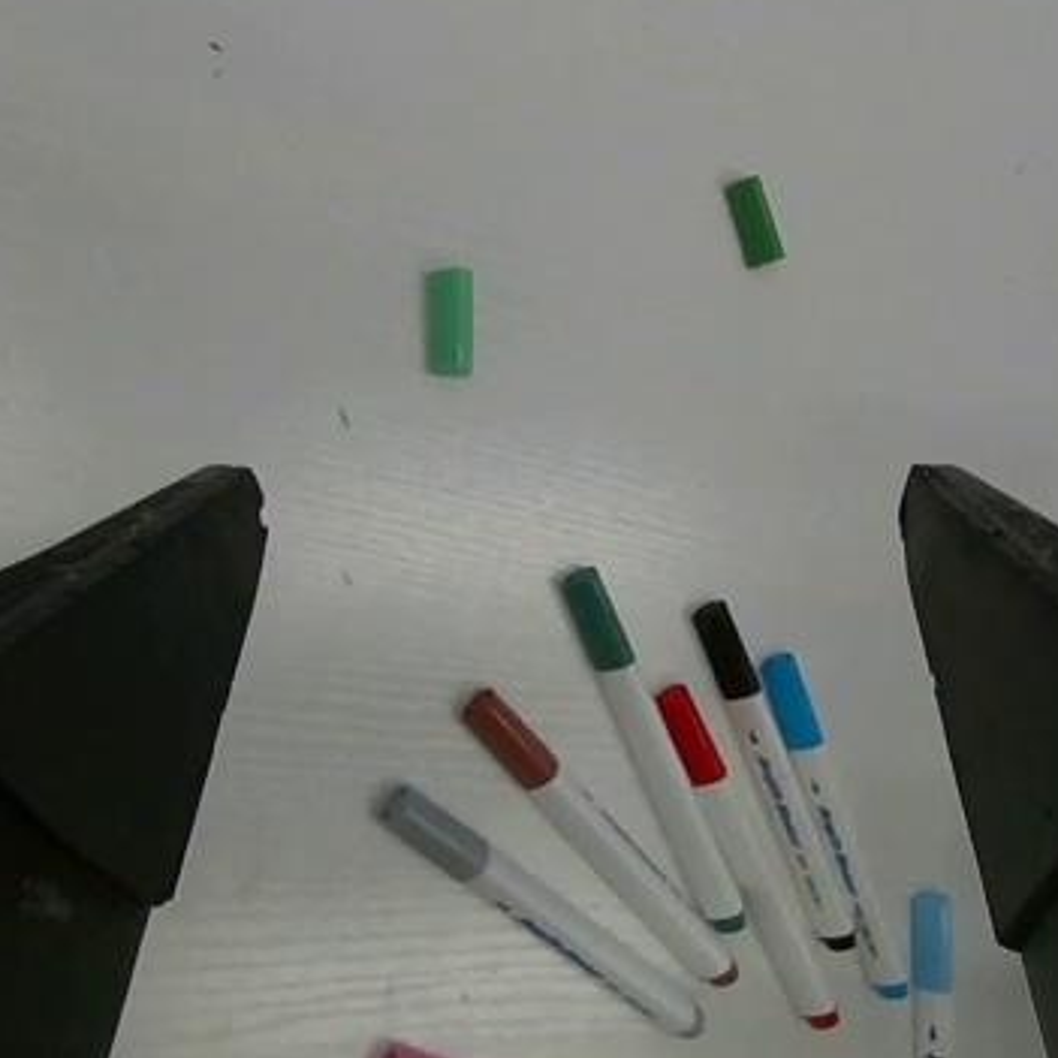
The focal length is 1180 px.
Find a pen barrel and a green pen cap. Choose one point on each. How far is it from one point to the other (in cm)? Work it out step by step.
Pen barrel: pixel (607, 848), depth ~ 34.2 cm
Green pen cap: pixel (601, 631), depth ~ 35.1 cm
Offset in the image plane ~ 6.1 cm
Depth offset = 35.1 - 34.2 = 0.9 cm
Distance = sqrt(offset in the image plane**2 + depth offset**2) = sqrt(6.1**2 + 0.9**2) = 6.2 cm
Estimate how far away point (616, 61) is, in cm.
38.8
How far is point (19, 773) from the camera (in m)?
0.092
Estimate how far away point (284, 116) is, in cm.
32.8
